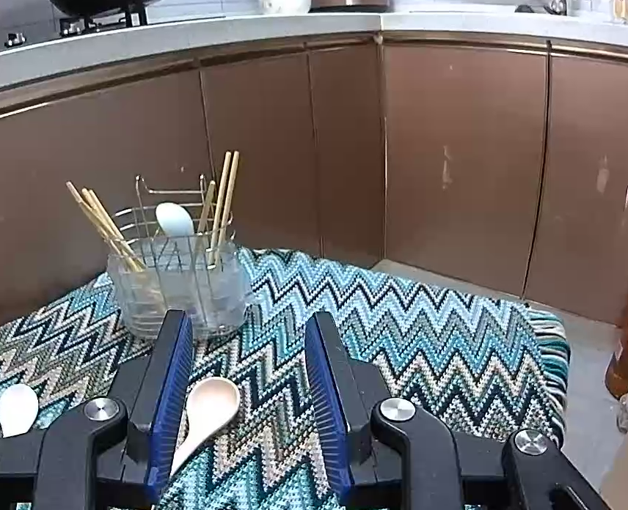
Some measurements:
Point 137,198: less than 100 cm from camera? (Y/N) Y.
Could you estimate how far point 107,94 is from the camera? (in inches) 22.0 in.
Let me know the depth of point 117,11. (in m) 0.789 m.
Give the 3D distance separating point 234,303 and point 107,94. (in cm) 35.2 cm.
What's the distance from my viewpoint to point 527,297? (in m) 1.127 m.
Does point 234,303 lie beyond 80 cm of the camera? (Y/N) N.
